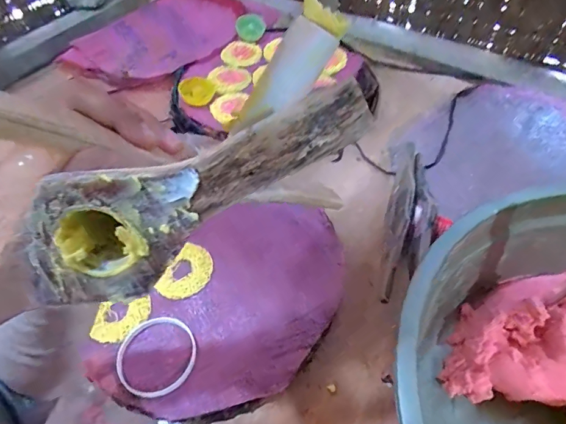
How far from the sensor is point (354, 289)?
47.9 centimetres

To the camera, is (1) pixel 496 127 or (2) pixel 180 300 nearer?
(2) pixel 180 300

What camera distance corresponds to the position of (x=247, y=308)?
490 mm

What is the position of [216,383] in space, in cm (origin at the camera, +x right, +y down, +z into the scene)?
(-7.5, 19.2, 43.0)

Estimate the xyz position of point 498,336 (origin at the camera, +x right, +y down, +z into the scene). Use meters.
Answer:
(0.237, 0.137, 0.422)

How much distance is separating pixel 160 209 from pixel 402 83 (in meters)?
0.641

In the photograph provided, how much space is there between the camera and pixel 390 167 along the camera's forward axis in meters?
0.610

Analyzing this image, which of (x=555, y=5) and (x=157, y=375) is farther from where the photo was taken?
(x=555, y=5)

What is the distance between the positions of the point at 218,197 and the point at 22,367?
254 mm

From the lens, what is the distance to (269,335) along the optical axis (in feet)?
1.518

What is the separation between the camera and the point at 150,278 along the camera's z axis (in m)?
0.195

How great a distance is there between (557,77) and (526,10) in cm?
14.0

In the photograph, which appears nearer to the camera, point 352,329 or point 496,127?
point 352,329

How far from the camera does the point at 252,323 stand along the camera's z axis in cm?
47.6

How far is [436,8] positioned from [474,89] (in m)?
0.235

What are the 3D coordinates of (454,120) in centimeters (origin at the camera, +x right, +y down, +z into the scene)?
(29.1, -15.6, 65.2)

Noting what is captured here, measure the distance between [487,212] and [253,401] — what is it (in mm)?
312

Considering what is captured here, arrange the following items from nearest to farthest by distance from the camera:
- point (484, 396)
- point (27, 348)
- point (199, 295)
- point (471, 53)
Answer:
point (27, 348), point (484, 396), point (199, 295), point (471, 53)

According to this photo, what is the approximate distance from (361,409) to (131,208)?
382mm

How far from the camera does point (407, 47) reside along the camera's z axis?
2.865 ft

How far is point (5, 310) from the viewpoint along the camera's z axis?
0.198 meters

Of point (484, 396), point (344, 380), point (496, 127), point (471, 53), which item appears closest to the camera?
point (484, 396)

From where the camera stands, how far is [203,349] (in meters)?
0.457
